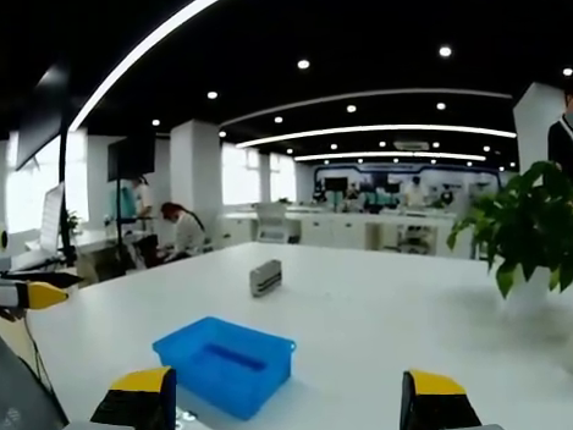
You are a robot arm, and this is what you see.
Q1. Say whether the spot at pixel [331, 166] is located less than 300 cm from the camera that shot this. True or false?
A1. false

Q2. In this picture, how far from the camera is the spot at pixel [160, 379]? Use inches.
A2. 4.3 in

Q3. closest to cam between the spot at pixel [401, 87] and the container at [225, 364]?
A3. the container at [225, 364]

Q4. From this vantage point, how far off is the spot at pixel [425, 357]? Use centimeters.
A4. 31.2 cm

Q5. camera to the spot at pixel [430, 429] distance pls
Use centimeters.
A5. 6.5 cm

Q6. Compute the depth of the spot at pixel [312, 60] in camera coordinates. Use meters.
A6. 2.769 m

